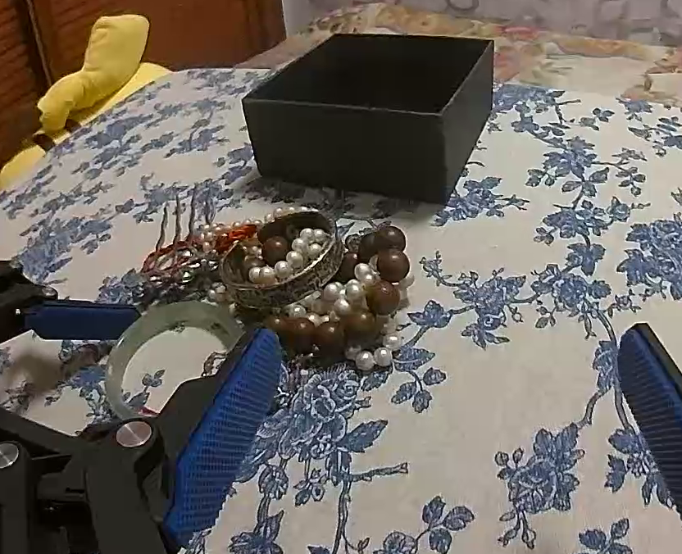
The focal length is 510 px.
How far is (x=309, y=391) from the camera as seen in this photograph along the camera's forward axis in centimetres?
20.5

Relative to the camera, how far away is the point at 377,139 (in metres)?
0.264

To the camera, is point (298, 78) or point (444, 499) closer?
point (444, 499)

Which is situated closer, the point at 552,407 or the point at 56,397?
the point at 552,407

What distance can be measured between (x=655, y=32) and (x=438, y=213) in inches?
80.56

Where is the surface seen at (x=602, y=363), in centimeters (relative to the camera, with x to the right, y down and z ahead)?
(10.4, 3.8, 18.4)

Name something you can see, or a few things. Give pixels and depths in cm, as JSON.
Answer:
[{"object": "yellow plush toy", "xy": [100, 74], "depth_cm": 67.2}, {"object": "cloth", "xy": [616, 221], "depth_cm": 24.2}]

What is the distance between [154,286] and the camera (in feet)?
0.866

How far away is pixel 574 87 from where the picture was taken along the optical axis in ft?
3.262

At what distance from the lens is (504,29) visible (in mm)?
1292

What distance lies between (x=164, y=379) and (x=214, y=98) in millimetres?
315

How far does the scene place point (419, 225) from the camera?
26.9 cm

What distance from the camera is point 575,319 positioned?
0.204 m

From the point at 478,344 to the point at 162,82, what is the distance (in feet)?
1.562

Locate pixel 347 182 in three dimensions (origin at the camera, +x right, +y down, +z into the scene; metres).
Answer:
(0.003, -0.056, 0.297)

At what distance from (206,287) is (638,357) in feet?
0.689

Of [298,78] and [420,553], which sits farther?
[298,78]

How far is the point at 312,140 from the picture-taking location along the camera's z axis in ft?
0.938
